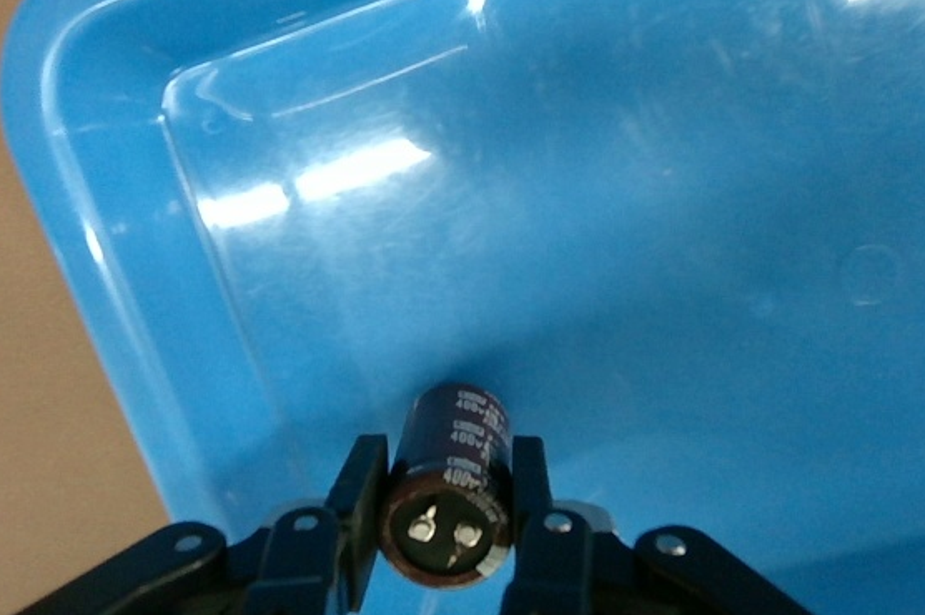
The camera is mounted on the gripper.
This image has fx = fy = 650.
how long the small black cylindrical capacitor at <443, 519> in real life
~51mm.
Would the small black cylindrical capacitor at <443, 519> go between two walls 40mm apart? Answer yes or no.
Yes.
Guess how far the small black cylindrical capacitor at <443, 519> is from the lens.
~136mm.
